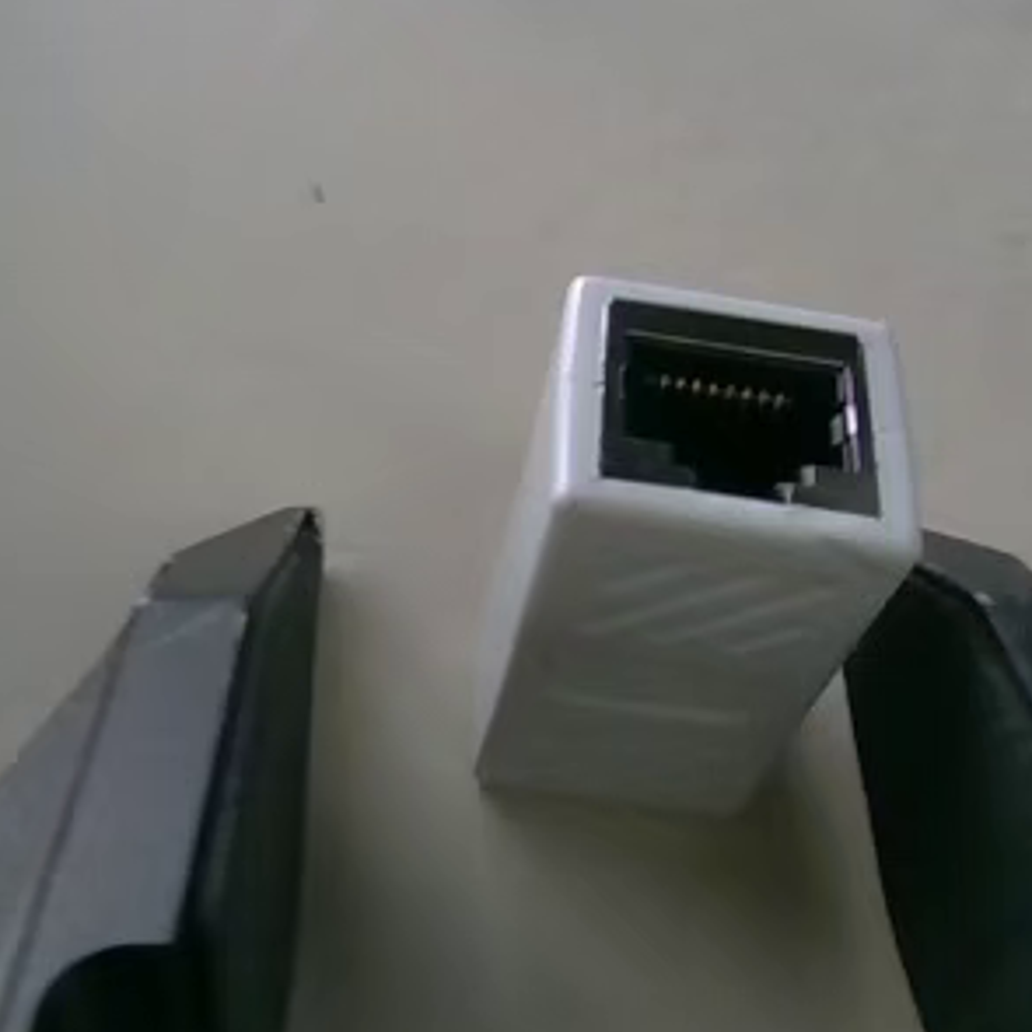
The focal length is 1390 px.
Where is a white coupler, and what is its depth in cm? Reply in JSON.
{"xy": [694, 554], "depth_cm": 8.0}
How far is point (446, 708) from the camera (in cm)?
10.2
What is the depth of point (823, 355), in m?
0.088
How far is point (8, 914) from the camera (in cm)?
6.3
